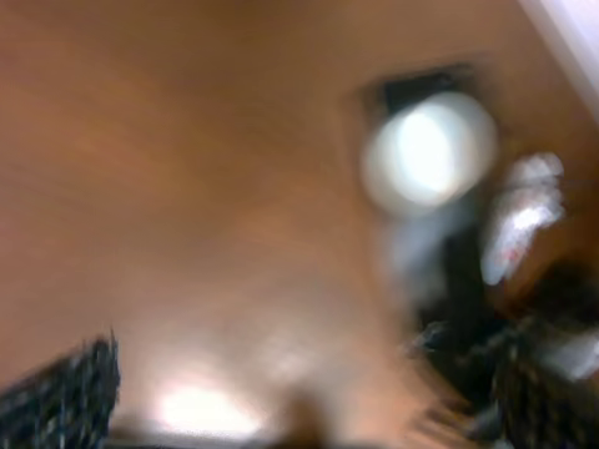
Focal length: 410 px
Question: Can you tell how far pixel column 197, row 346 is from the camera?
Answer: about 0.420 m

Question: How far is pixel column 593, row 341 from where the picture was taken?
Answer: about 0.229 m

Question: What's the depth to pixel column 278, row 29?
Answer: about 0.401 m

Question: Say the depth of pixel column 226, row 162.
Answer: about 0.400 m

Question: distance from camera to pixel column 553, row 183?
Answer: about 0.671 m

